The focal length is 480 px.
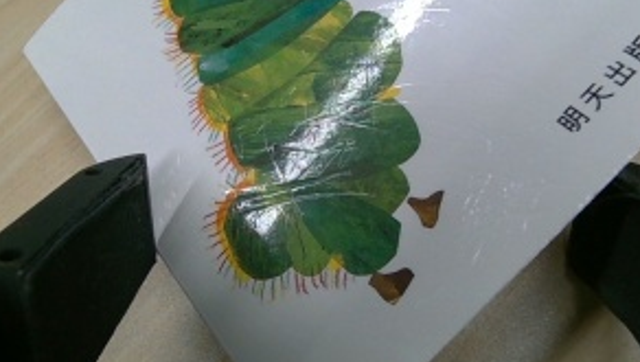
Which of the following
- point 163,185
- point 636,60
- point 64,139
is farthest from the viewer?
point 64,139

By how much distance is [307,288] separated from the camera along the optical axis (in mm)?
84

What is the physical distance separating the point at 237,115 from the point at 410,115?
0.115ft

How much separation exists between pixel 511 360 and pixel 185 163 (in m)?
0.076

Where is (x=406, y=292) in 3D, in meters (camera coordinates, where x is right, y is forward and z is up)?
(0.014, 0.078, -0.018)

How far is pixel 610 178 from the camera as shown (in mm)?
70

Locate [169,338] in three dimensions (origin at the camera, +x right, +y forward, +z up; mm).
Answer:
(-34, 109, -35)

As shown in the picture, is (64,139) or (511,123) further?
(64,139)

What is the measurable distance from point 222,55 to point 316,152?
0.032 meters

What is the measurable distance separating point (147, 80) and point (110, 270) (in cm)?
4.9

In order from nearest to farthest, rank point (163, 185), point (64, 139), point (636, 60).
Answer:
point (636, 60) < point (163, 185) < point (64, 139)

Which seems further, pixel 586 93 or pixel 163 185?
pixel 163 185

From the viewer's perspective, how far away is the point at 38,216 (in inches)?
2.63

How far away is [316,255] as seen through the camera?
84 mm

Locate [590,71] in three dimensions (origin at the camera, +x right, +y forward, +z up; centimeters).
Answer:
(4.3, 7.3, 1.7)

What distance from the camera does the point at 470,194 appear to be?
0.077m

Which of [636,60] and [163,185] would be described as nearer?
[636,60]

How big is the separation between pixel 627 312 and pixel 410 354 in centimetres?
3.7

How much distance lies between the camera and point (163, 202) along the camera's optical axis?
0.321 feet

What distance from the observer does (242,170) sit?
92 millimetres

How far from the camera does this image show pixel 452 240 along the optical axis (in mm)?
77

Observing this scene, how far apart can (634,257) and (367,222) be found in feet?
0.139

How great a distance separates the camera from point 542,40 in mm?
77
